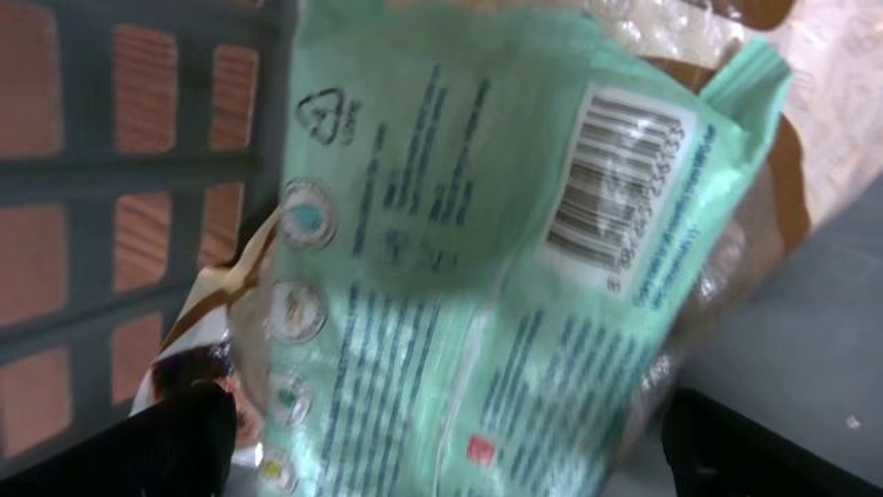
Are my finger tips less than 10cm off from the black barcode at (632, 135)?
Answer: Yes.
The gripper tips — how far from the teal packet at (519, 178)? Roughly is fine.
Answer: About 5cm from the teal packet at (519, 178).
